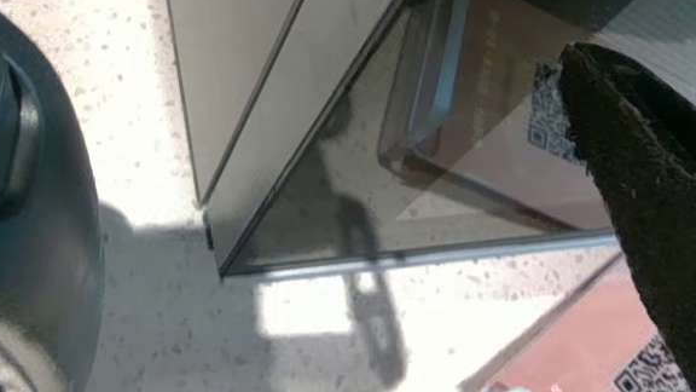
Prompt: Checking: how far is point (117, 281) from my camera right now? Tell me briefly.
Response: It's 26.6 centimetres away.

Prompt: In the actual world, point (613, 384) is how far from point (117, 281)? Tell me briefly.
Response: Just about 17.4 centimetres.

Prompt: Tell me the distance from the viewpoint to point (537, 356). Tell me briefly.
Response: Roughly 28.7 centimetres from the viewpoint.

Prompt: How far does the camera sit from point (77, 12)? Tell me briefly.
Response: That's 29.8 centimetres.

